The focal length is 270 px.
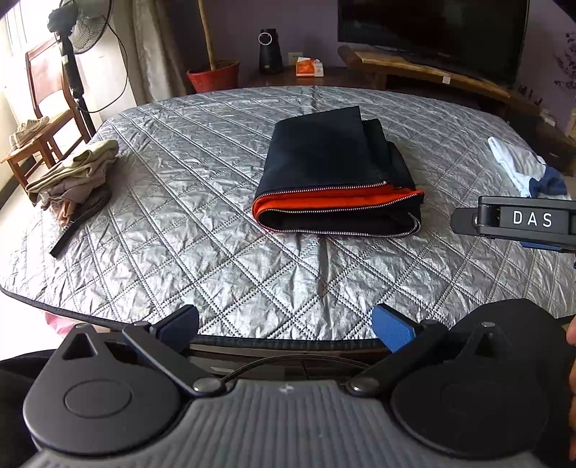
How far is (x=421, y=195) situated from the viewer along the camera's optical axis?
0.248 m

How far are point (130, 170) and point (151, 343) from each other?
43.3 centimetres

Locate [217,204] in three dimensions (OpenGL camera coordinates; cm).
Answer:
(-8.7, 4.9, -33.1)

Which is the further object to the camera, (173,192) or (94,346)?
(173,192)

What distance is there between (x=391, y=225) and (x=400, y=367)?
229 millimetres

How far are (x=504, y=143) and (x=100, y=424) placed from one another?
2.106 feet

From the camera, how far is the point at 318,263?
0.876ft

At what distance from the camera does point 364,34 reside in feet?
2.776

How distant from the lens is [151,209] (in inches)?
13.20

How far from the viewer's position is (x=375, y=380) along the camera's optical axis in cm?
6.0

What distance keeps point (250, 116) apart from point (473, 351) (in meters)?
0.536

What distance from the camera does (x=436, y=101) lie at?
565 mm

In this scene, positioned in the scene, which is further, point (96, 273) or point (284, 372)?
point (96, 273)

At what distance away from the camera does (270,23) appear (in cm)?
102.1

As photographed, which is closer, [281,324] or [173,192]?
[281,324]

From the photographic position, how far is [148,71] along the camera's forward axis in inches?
36.21

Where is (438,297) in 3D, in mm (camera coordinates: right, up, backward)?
(153, -55, -232)

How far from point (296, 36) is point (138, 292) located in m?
1.412

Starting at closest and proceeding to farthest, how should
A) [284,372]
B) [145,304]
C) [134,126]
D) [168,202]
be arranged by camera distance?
[284,372] → [145,304] → [168,202] → [134,126]

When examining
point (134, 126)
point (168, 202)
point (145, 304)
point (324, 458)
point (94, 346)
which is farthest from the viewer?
point (134, 126)

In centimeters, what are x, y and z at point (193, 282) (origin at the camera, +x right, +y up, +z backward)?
(-9.4, -4.1, -26.0)

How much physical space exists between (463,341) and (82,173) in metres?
0.480

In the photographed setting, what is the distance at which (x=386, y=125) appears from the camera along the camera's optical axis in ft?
1.509
